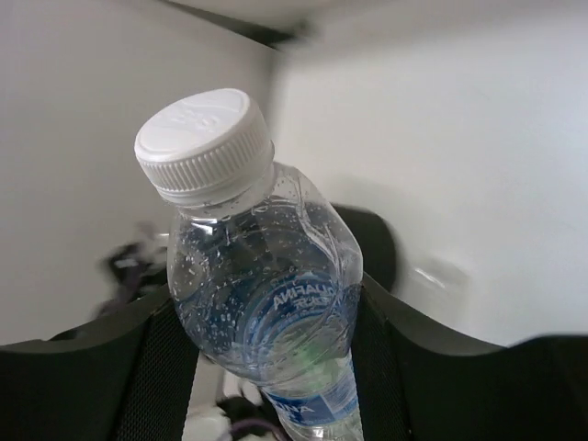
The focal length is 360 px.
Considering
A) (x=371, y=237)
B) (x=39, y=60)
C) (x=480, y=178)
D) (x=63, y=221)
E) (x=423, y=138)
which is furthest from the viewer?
(x=63, y=221)

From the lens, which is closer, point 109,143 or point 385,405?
point 385,405

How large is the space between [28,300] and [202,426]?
44.5 cm

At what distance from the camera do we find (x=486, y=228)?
439mm

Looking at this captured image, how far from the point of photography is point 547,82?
390mm

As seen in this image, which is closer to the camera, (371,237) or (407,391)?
(407,391)

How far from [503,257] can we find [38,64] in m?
0.81

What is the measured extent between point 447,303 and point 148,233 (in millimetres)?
656

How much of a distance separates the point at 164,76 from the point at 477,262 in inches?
27.23

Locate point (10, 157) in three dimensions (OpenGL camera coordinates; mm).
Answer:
(-521, 126, -653)

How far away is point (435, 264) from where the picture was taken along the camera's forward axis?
0.50 m

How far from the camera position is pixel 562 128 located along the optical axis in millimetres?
376

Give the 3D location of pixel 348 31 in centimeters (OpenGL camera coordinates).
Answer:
(10.0, 35.8, -65.8)

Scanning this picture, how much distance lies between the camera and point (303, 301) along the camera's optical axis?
0.10 m

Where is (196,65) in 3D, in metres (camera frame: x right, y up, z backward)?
(-0.215, 0.352, -0.785)

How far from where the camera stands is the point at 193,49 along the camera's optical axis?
771 millimetres

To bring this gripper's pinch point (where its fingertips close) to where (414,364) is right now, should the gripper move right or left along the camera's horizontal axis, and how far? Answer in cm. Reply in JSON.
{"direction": "right", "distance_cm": 2.6}

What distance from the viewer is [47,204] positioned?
0.71 m

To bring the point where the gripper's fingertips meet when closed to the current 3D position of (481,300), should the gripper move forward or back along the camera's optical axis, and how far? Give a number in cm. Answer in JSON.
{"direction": "forward", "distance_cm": 29.2}

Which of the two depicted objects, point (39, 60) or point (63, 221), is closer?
point (39, 60)

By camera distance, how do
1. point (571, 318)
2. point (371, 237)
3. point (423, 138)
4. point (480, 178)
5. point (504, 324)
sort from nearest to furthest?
point (571, 318) < point (504, 324) < point (480, 178) < point (423, 138) < point (371, 237)

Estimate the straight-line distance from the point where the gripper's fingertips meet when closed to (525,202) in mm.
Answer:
372

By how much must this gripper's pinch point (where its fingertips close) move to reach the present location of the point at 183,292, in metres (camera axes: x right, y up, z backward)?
(-0.026, -0.003, 0.045)

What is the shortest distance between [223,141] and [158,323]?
0.05 meters

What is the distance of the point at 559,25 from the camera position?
382 millimetres

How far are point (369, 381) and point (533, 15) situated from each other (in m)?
0.49

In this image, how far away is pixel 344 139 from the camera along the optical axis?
26.01 inches
